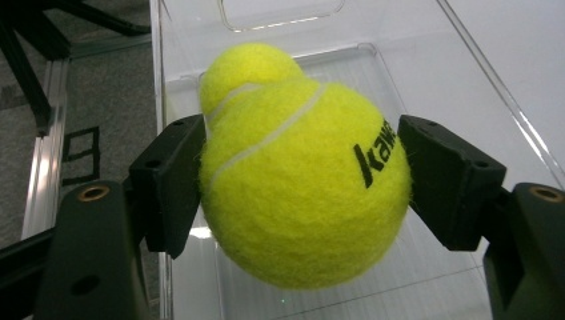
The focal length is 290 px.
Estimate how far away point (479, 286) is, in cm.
16.5
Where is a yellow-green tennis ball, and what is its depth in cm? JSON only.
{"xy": [304, 170], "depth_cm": 7.7}
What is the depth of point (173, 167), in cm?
7.9
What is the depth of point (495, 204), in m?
0.076
